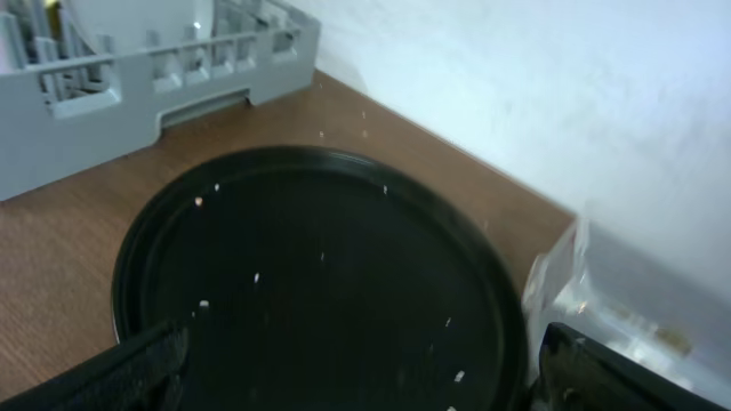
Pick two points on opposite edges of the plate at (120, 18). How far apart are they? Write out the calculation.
True span ≈ 16.6 cm
Edges: (74, 26), (211, 26)
Span in the image = 211 - 74 = 137 px
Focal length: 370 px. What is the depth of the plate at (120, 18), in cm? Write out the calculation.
Distance from the camera = focal length * true span / span in the image = 370 * 16.6 / 137 = 44.8 cm
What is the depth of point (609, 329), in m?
0.273
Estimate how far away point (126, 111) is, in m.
0.362
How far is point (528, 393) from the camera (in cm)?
31.3
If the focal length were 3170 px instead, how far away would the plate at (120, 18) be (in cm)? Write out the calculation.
Distance from the camera = focal length * true span / span in the image = 3170 * 16.6 / 137 = 384.1 cm
